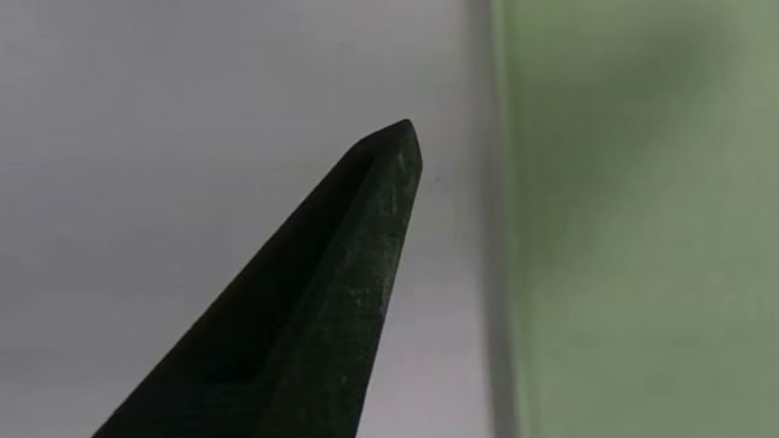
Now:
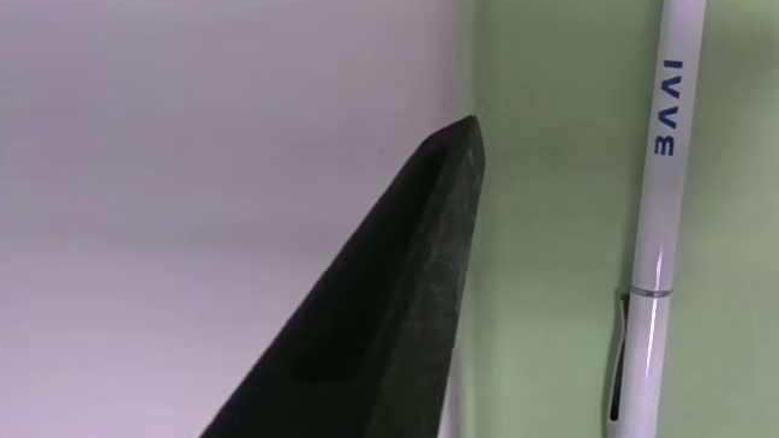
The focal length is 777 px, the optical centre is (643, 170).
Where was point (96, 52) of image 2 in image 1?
[142, 104]
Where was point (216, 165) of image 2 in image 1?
[264, 200]
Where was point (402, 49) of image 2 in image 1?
[435, 76]
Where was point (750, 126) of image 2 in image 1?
[750, 116]
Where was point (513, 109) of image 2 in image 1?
[540, 121]
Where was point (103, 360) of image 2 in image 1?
hidden
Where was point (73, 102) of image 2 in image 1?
[120, 154]
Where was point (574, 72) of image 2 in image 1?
[592, 82]
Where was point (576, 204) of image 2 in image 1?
[605, 201]
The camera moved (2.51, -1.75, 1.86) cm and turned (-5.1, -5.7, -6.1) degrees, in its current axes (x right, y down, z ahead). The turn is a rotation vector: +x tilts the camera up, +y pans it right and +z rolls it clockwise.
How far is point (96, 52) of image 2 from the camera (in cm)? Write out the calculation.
In image 1: (142, 104)
Lens distortion: small
Corrected for the turn = (142, 104) rotated by (5.1, 5.7, 6.1) degrees = (252, -8)
Shift in x = 252 - 96 = 156 px
Pixels from centre = 252 - 643 = -391 px
Depth = (focal length * move right - pixels from centre * move ahead) / shift = (777 * 2.51 - (-391) * 1.86) / 156 = (1950.27 - (-727.26)) / 156 = 2677.53 / 156 = 17.2 cm
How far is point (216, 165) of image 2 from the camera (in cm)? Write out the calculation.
In image 1: (264, 200)
Lens distortion: small
Corrected for the turn = (264, 200) rotated by (5.1, 5.7, 6.1) degrees = (357, 96)
Shift in x = 357 - 216 = 141 px
Pixels from centre = 357 - 643 = -286 px
Depth = (focal length * move right - pixels from centre * move ahead) / shift = (777 * 2.51 - (-286) * 1.86) / 141 = (1950.27 - (-531.96)) / 141 = 2482.23 / 141 = 17.6 cm
